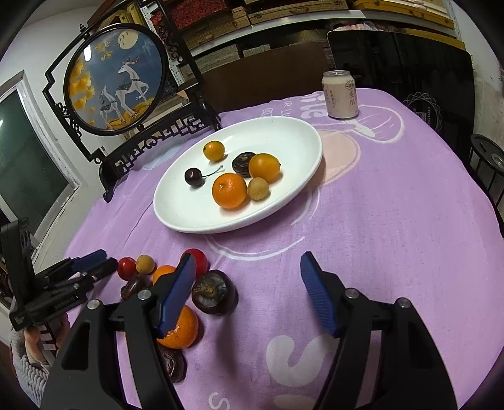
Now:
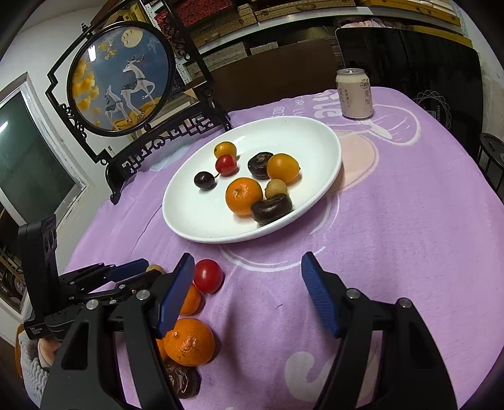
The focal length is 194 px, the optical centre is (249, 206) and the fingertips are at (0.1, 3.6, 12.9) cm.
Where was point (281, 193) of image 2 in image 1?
[263, 190]
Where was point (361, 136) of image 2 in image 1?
[345, 134]
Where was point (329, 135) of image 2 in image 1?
[312, 134]
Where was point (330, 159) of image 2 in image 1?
[311, 155]
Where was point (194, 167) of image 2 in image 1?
[184, 165]
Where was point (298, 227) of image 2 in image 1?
[279, 219]
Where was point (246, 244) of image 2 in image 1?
[230, 235]
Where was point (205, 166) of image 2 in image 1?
[194, 163]
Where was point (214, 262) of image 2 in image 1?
[200, 252]
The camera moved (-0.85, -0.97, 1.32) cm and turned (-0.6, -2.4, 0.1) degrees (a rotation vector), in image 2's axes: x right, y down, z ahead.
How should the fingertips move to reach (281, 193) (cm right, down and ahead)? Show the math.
Match in image 1: (263, 190)
Lens distortion: small
Without the rotation = (263, 190) rotated by (0.6, 2.4, -0.1) degrees = (271, 188)
Parallax in x = 271 − 281 = -10 px
Pixels from centre = 271 − 249 = 22 px
Depth = (focal length × move right − pixels from centre × move ahead) ÷ parallax = (194 × (-0.85) − 22 × 1.32) ÷ (-10) = (-164.9 − 29.04) ÷ (-10) = -193.94 ÷ (-10) = 19.4 cm
Right of the camera = (x − centre x) × depth ÷ focal length = (281 − 249) × 19.4 ÷ 194 = 3.2 cm
Down from the camera = (y − centre y) × depth ÷ focal length = (193 − 206) × 19.4 ÷ 194 = -1.3 cm
From the fingertips = (right, down, depth) − fingertips = (3.2, -1.3, 19.4) − (0.1, 3.6, 12.9) = (3.1, -4.9, 6.5) cm
Between the fingers? no
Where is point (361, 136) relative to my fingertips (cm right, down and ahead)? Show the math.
Match in image 1: (345, 134)
Lens distortion: too large to triangulate
Estimated depth ≈ 25.1 cm
Right of the camera ≈ 17.5 cm
Down from the camera ≈ -10.9 cm
From the fingertips = (right, down, depth) − fingertips = (17.5, -10.9, 25.1) − (0.1, 3.6, 12.9) = (17.4, -14.5, 12.2) cm
Between the fingers? no
